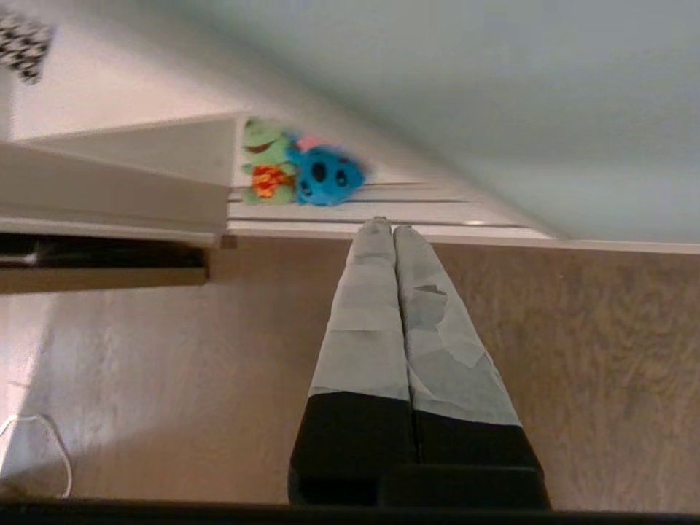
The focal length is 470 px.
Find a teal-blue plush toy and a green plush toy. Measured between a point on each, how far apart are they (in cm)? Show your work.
Teal-blue plush toy: pixel (329, 181), depth ≈ 84.2 cm
Green plush toy: pixel (267, 143), depth ≈ 90.6 cm
Gap in the image plane ≈ 15.0 cm
Depth gap = 90.6 − 84.2 = 6.4 cm
Total distance = √(gap in the image plane² + depth gap²) = √(15.0² + 6.4²) = 16.3 cm
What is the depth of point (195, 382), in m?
1.212
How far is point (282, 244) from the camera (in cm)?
108.4
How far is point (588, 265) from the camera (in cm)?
79.3
